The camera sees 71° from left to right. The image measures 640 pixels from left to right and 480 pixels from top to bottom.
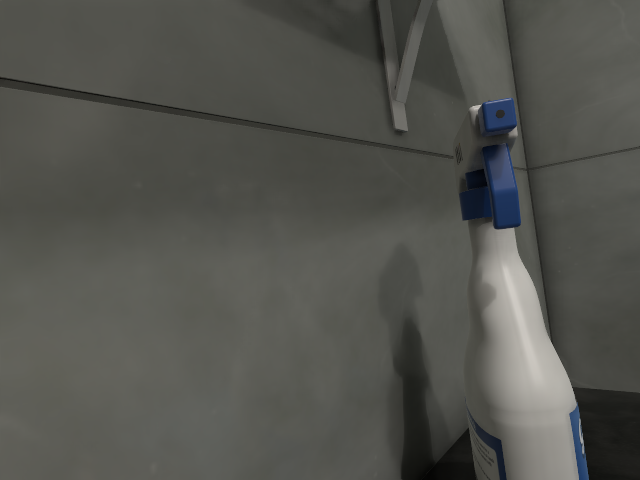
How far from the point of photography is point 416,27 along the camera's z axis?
0.391 m

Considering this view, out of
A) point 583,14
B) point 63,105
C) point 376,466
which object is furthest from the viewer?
point 583,14

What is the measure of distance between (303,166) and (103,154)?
136 millimetres

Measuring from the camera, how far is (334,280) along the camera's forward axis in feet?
1.035

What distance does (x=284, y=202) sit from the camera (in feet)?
0.934

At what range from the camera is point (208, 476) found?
0.220 metres

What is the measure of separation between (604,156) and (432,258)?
1.433 feet

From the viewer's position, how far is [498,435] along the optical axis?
0.245 m

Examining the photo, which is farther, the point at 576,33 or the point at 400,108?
the point at 576,33

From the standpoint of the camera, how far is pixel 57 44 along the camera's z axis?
0.188 m

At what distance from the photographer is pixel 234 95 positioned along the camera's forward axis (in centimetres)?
26.2

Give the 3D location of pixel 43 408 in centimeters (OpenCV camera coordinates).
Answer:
(-10.4, 6.4, 16.9)

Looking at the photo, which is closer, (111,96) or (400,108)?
(111,96)

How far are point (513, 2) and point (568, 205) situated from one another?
35.3cm

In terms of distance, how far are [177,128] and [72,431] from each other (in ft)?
0.475

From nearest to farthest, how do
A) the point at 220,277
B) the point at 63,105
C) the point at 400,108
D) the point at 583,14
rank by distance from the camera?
the point at 63,105, the point at 220,277, the point at 400,108, the point at 583,14

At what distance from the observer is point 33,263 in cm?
17.2

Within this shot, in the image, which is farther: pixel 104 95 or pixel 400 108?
pixel 400 108

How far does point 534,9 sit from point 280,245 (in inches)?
27.71

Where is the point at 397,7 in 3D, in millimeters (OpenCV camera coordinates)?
(77, -230, 443)

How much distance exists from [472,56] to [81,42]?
0.538 metres

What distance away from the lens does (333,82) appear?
0.342 meters

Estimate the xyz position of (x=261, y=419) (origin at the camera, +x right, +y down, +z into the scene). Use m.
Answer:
(-0.033, 0.100, 0.250)
